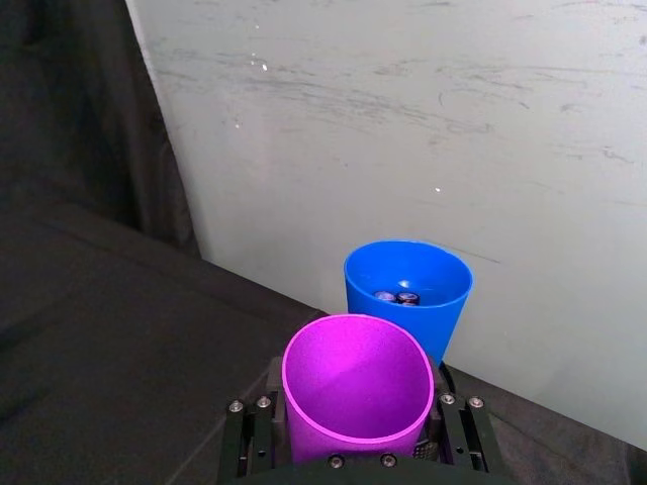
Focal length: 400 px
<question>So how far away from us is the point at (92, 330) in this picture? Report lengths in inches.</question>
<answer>16.2</answer>
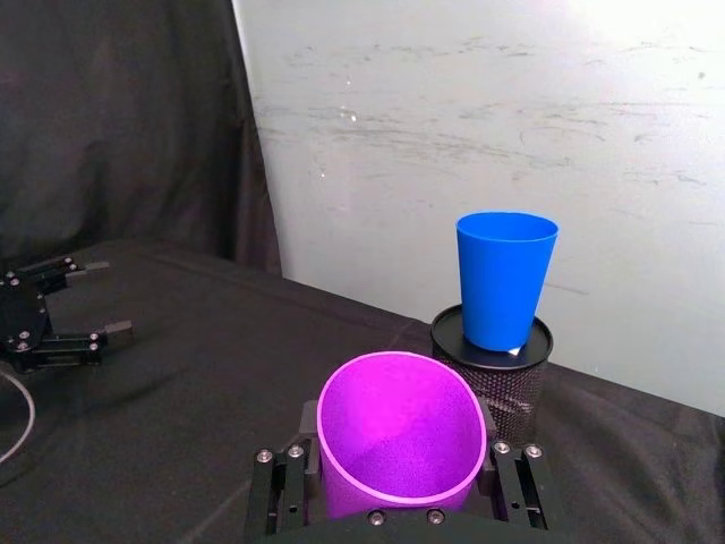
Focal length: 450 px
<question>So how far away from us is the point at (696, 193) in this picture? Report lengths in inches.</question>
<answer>20.9</answer>
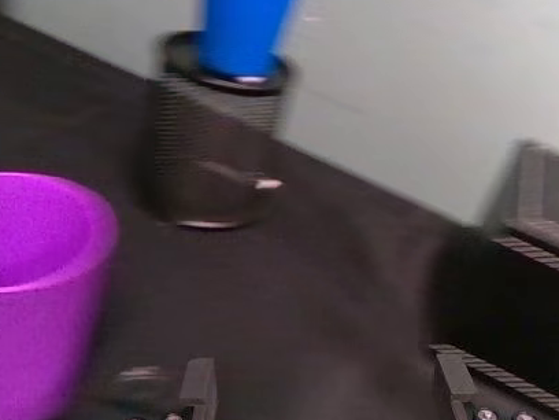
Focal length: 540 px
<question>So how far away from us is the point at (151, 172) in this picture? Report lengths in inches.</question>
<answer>13.2</answer>
